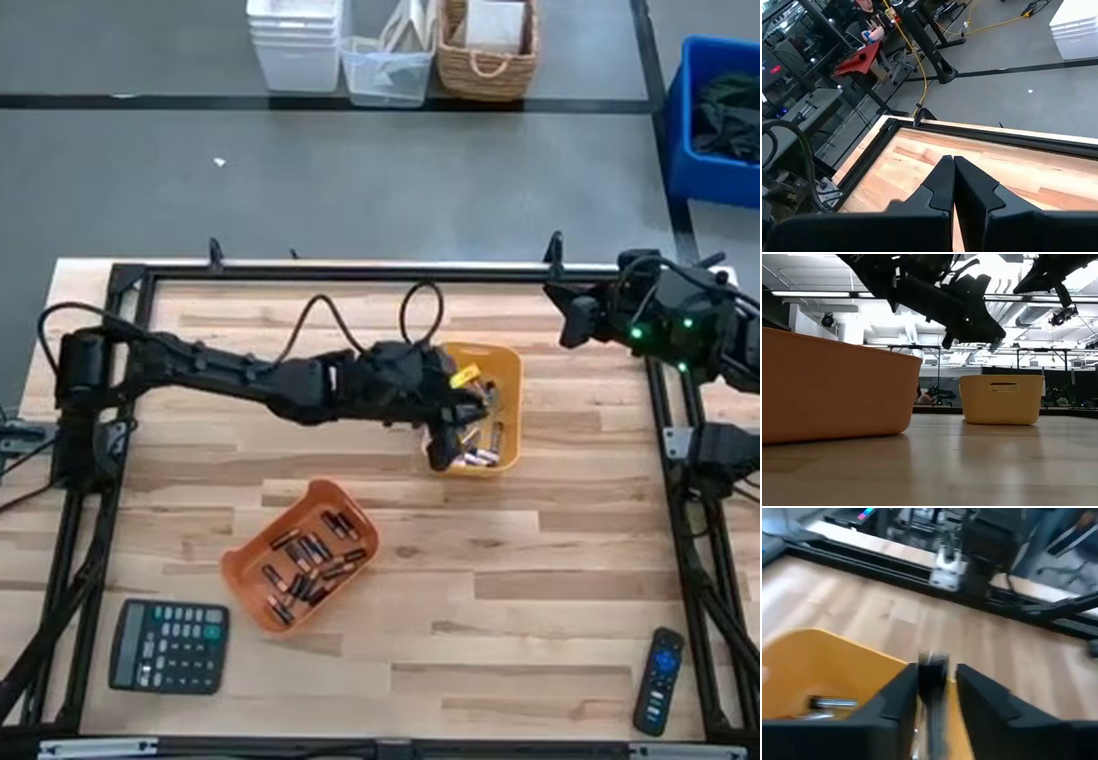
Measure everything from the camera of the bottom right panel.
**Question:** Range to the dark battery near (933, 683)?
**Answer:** ~10.4 cm.

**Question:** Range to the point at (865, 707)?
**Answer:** ~6.3 cm.

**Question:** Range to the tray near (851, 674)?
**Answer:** ~23.3 cm.

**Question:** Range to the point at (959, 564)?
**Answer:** ~48.9 cm.

